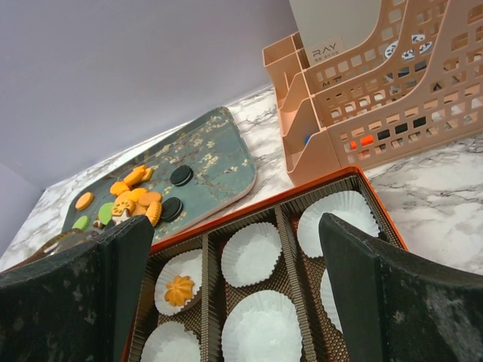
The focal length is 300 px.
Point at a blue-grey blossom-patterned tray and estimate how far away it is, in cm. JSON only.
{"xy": [208, 145], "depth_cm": 61.8}
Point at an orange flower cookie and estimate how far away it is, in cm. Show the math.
Pixel: (179, 289)
Edges: (179, 276), (179, 305)
Apparent size = 305 - 276 = 29 px
Real size: about 3.9 cm
Distance from the camera = focal length * real size / apparent size = 300 * 3.9 / 29 = 40.3 cm
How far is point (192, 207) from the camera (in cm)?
50.9
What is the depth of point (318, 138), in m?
0.359
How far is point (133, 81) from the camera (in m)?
0.679
